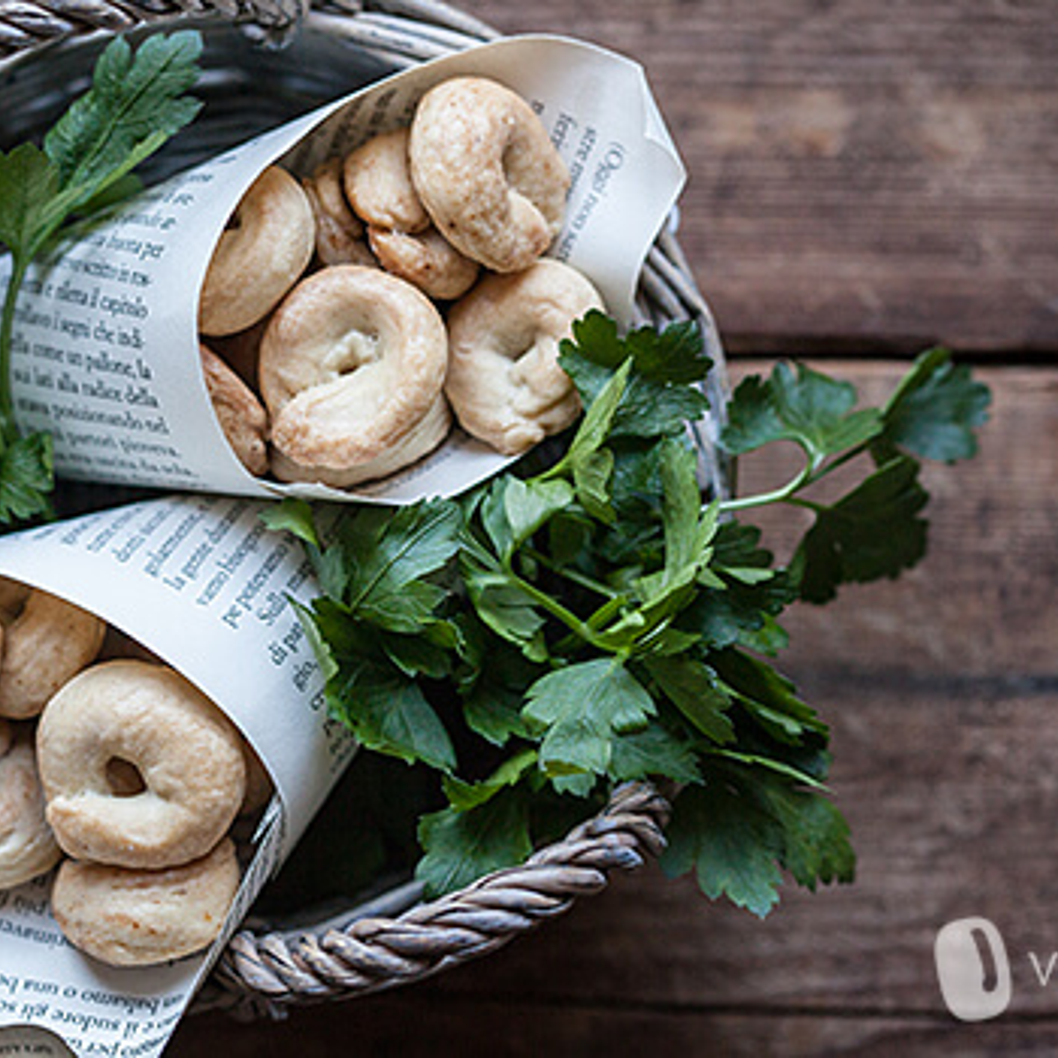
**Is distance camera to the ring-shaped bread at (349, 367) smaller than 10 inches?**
no

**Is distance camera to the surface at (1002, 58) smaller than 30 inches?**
yes

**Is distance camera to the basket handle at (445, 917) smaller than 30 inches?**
yes

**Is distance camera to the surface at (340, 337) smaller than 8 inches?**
no

